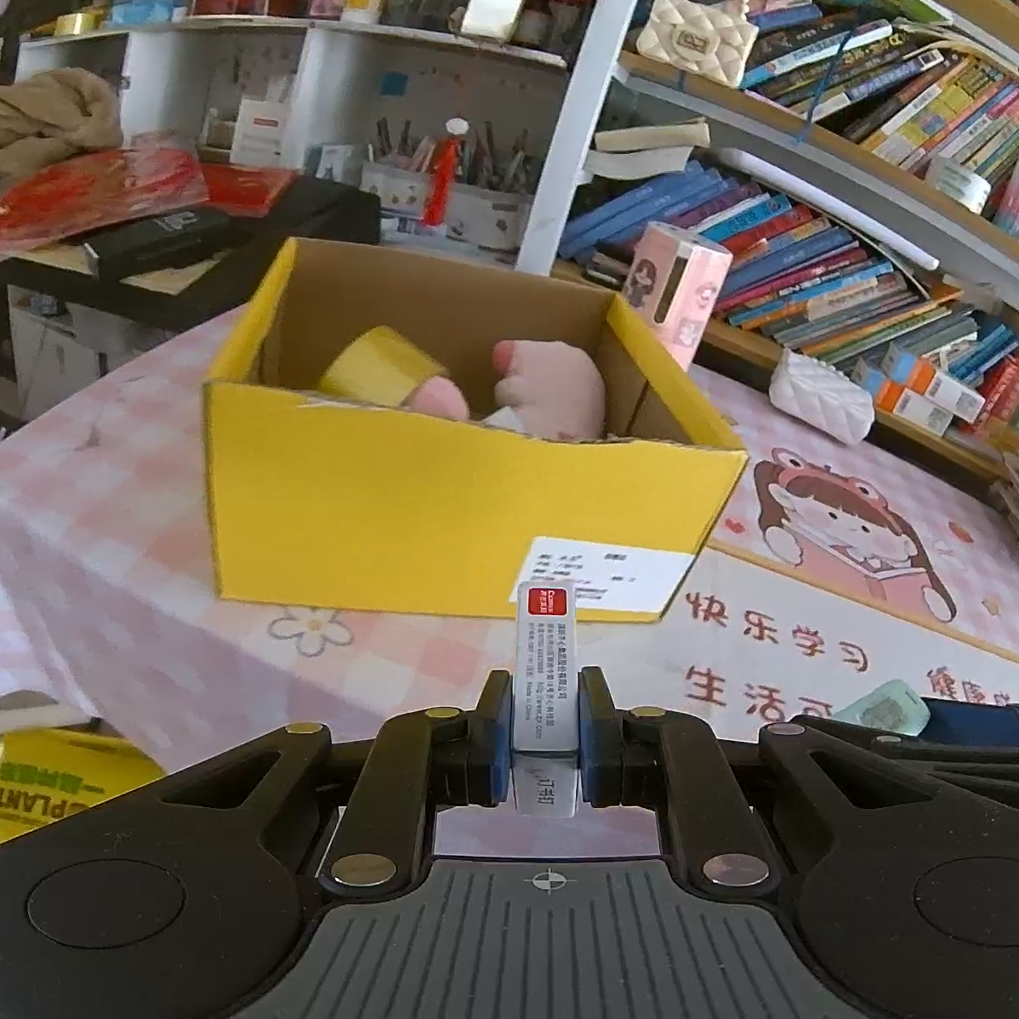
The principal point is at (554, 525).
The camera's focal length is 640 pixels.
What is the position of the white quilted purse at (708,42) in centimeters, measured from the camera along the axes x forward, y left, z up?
(51.8, -16.6, 52.5)
